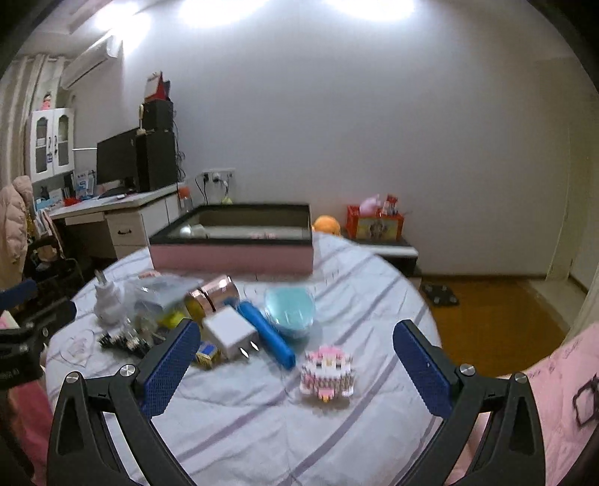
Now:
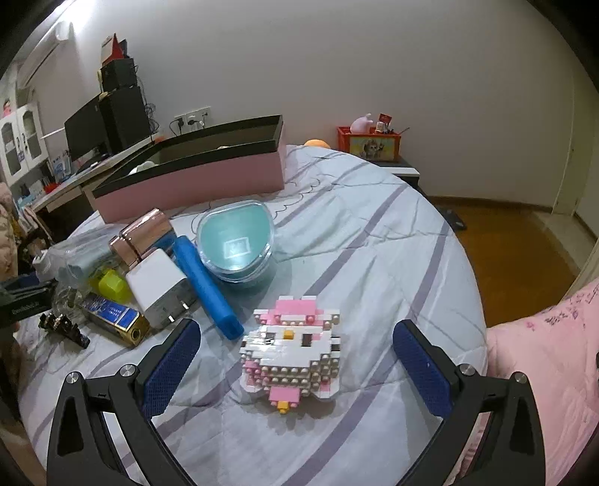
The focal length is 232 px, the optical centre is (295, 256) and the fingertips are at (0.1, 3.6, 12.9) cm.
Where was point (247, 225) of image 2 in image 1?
[298, 302]
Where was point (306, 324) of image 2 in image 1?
[336, 359]
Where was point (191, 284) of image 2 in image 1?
[259, 334]
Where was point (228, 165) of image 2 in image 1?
[274, 251]
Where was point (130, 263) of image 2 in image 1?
[206, 311]
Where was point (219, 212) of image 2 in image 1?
[277, 290]
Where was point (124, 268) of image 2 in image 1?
[193, 311]
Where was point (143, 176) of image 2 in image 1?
[201, 242]
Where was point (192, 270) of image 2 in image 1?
[262, 325]
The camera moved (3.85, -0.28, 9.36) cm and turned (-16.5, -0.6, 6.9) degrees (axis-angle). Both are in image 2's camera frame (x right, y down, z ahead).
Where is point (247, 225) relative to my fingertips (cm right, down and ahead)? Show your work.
Match in image 1: (298, 302)
Lens distortion: small
Corrected for the turn = (298, 302) rotated by (16.5, 0.6, -6.9) degrees = (302, 234)
Shift in x = 302 - 247 = 55 px
Pixels from centre = 302 - 295 = 7 px
Depth = (focal length · move right - pixels from centre · move ahead) / shift = (232 · 3.85 - 7 · 9.36) / 55 = (893.2 - 65.52) / 55 = 827.68 / 55 = 15.0 cm
Right of the camera = (x - centre x) · depth / focal length = (247 - 295) · 15.0 / 232 = -3.1 cm
Down from the camera = (y - centre y) · depth / focal length = (225 - 256) · 15.0 / 232 = -2.0 cm
Offset = (right, down, depth) - fingertips = (-3.1, -2.0, 15.0) - (0.1, 3.6, 12.9) = (-3.2, -5.6, 2.1) cm
Between the fingers? no
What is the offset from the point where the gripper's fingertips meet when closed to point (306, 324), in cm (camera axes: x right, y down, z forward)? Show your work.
Match in image 1: (336, 359)
Lens distortion: too large to triangulate
Depth ≈ 10.3 cm
Right of the camera = (x - centre x) · depth / focal length = (306 - 295) · 10.3 / 232 = 0.5 cm
Down from the camera = (y - centre y) · depth / focal length = (324 - 256) · 10.3 / 232 = 3.0 cm
Offset = (right, down, depth) - fingertips = (0.5, 3.0, 10.3) - (0.1, 3.6, 12.9) = (0.4, -0.6, -2.6) cm
Between the fingers? maybe
